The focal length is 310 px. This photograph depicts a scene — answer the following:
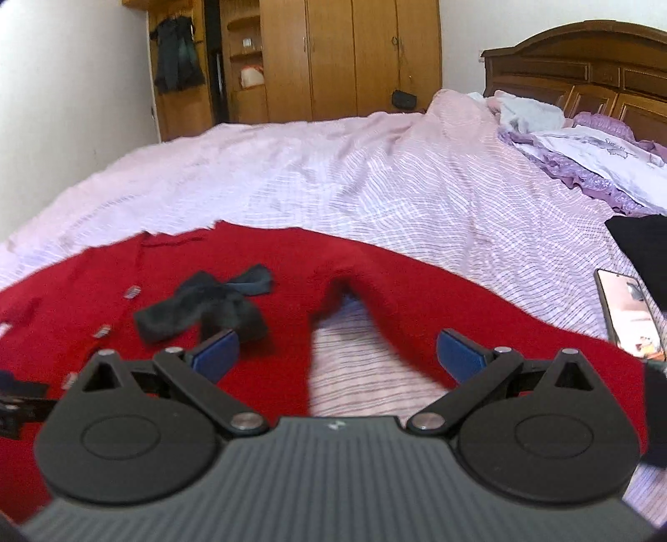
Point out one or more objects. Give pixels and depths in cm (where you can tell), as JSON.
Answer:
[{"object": "black garment", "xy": [642, 246]}, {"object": "cardigan", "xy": [267, 258], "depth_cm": 34.4}, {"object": "bow", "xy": [209, 309], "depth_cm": 27.3}, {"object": "wooden headboard", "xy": [584, 71]}, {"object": "phone", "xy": [625, 312]}]

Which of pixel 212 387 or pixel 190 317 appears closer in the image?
pixel 212 387

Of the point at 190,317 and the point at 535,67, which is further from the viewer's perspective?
the point at 535,67

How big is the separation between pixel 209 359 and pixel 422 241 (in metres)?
0.31

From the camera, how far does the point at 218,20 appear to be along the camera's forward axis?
2.27 meters

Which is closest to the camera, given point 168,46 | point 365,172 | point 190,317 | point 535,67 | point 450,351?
point 450,351

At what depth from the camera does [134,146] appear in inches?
92.50

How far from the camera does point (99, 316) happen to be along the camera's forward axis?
0.27m

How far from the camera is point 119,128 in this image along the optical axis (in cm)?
210.3

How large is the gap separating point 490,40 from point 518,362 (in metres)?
2.20

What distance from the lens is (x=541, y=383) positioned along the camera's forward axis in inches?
2.40

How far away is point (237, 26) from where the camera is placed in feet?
7.58

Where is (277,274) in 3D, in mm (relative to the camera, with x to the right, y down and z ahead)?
(-60, 19, 313)

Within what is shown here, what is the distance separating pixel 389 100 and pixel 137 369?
8.957 ft

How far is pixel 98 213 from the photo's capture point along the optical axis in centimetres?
54.8

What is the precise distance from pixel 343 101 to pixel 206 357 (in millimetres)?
2643

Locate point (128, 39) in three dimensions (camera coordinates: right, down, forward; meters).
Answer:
(-2.072, -2.176, 1.941)

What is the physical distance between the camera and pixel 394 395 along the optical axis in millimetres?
181
